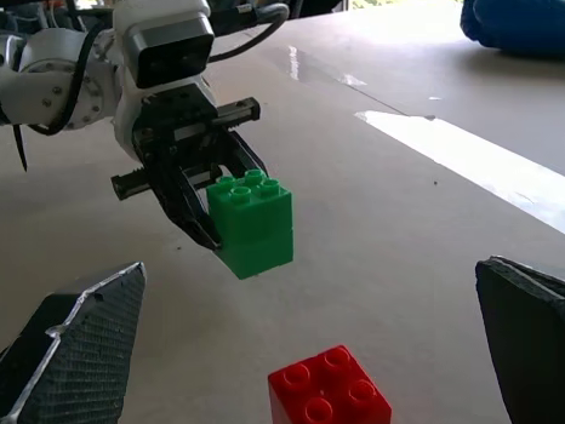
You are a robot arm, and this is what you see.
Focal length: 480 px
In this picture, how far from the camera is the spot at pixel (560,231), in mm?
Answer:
285 millimetres.
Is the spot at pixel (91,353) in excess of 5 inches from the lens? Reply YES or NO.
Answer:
NO.
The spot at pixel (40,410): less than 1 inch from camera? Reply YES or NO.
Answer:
NO.
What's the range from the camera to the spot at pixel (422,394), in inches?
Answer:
7.5 inches.
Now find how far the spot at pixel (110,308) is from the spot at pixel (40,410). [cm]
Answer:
2.3 centimetres.
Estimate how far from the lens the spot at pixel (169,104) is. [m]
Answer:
0.274 metres.
